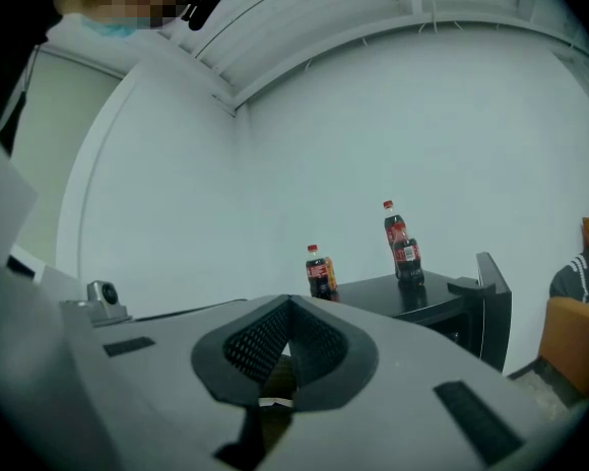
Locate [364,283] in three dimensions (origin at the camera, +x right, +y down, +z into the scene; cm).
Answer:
(23.7, 16.8, 49.4)

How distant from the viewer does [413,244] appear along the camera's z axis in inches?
12.15

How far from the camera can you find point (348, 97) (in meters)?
0.787

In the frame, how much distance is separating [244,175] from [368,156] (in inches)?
35.05

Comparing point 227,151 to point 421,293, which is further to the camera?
point 227,151

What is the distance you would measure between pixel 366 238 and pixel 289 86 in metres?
1.434

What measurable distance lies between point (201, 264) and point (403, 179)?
115.3cm

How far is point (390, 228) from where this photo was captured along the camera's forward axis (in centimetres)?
41.2

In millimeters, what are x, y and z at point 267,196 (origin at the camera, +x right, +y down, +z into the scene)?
(-191, -276, 1053)

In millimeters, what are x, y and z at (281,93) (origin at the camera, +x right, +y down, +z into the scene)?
(-113, -1277, 1059)

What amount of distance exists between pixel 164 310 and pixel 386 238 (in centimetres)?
110.1

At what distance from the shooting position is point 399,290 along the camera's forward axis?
1.058 feet

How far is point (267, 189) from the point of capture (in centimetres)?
105.7

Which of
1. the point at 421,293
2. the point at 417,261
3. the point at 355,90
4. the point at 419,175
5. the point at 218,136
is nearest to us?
the point at 421,293

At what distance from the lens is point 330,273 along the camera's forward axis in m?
0.465

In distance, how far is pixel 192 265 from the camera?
69.8cm

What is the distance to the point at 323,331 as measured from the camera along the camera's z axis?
76 mm

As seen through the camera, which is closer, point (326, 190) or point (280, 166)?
point (326, 190)

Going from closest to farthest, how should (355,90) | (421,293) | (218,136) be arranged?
(421,293) → (355,90) → (218,136)

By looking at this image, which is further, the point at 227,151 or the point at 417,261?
the point at 227,151

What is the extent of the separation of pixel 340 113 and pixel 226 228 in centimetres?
108.0

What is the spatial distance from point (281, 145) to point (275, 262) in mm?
844

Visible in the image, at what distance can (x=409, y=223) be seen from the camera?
655 millimetres
